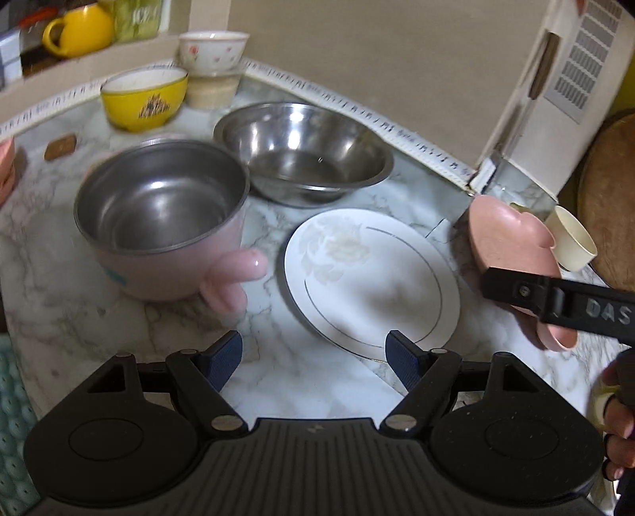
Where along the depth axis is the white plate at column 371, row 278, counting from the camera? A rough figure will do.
25cm
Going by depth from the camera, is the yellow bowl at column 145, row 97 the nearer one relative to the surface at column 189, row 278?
no
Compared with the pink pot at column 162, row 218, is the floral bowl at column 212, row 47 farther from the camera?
yes
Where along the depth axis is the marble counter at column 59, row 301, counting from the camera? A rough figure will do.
17cm
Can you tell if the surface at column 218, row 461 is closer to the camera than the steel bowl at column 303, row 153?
yes
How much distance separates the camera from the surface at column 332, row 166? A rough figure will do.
34cm
